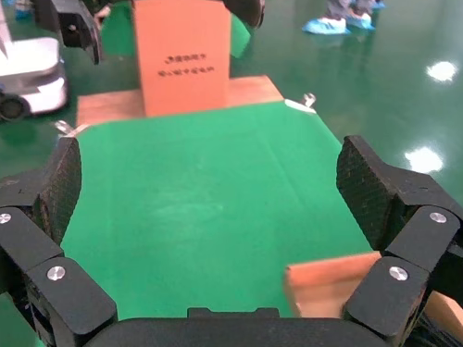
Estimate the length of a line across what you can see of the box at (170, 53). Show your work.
Physical size ≈ 37.5 cm
Endpoints: (138, 56), (229, 48)
Apparent size = √((229 − 138)² + (56 − 48)²) = 91 px
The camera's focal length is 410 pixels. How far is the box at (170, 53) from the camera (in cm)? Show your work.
Distance = focal length × physical size / apparent size = 410 × 37.5 / 91 = 169.0 cm
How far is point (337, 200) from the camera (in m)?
0.724
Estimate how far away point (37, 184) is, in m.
0.113
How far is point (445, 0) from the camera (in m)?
3.329
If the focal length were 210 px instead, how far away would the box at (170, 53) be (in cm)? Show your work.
Distance = focal length × physical size / apparent size = 210 × 37.5 / 91 = 86.5 cm
